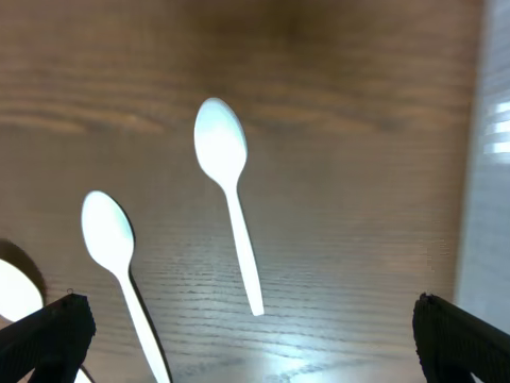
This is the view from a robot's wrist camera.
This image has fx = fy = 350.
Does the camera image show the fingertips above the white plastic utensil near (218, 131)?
No.
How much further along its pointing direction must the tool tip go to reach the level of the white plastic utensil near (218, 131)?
18.3cm.
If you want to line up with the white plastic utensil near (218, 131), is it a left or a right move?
Left.
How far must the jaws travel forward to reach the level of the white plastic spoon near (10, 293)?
13.3cm.
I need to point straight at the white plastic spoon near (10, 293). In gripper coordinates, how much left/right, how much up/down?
Left: 18.5cm, down: 11.5cm.
